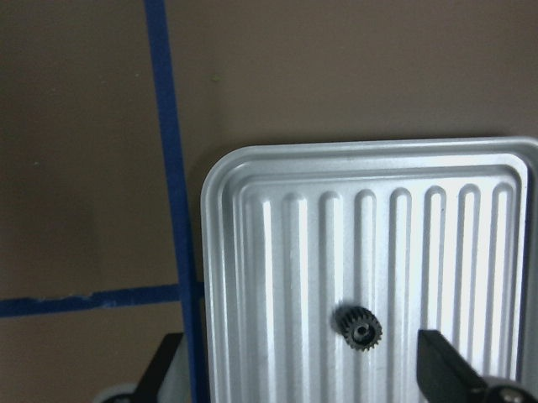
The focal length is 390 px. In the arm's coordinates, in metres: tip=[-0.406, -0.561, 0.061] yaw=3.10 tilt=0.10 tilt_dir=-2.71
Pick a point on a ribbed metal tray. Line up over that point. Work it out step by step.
Ribbed metal tray: at (408, 230)
Spot straight below the gripper: (282, 295)
Gap right in the picture ~ 0.073 m
Gap up in the picture ~ 0.034 m
Picture right, in the arm's axes = (cos(yaw), sin(yaw)) = (cos(3.10), sin(3.10)) = (-0.999, 0.042)
Picture up, in the arm's axes = (-sin(yaw), cos(yaw)) = (-0.042, -0.999)
Move = gap right * picture right + gap up * picture up = 0.073 * (-0.999, 0.042) + 0.034 * (-0.042, -0.999) = (-0.074, -0.031) m
Target = tip + move = (-0.406, -0.561) + (-0.074, -0.031) = (-0.480, -0.592) m
Length of the move = sqrt((-0.074)**2 + (-0.031)**2) = 0.080 m
Lined up already (within 0.02 m)? 0.080 >= 0.02, so no
